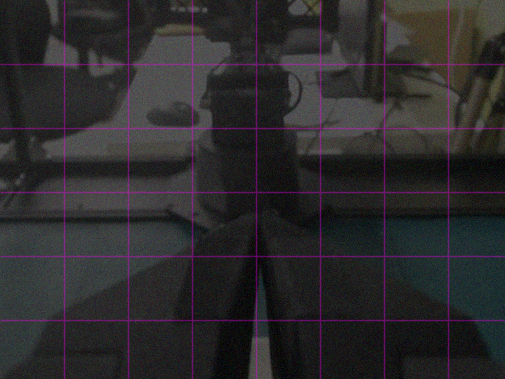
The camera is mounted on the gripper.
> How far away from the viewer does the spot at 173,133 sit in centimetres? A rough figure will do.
Approximately 140 cm.
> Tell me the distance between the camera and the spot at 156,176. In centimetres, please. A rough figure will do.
Its depth is about 101 cm.
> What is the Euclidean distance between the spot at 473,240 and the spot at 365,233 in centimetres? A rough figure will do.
Roughly 13 cm.
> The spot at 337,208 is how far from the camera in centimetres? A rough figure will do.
Its depth is about 88 cm.
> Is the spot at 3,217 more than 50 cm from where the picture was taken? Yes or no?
yes
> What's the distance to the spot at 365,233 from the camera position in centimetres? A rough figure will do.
Looks like 83 cm.
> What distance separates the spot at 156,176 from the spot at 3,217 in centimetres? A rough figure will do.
approx 23 cm
